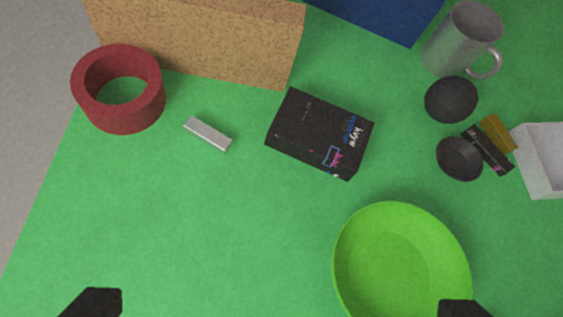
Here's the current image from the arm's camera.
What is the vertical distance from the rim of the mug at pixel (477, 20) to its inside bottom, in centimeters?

7.8 centimetres.

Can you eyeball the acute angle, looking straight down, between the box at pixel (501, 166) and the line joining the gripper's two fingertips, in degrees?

54°.

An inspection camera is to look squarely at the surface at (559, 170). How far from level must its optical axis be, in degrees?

90°.

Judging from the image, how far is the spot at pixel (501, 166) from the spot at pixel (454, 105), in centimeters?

11.2 centimetres.

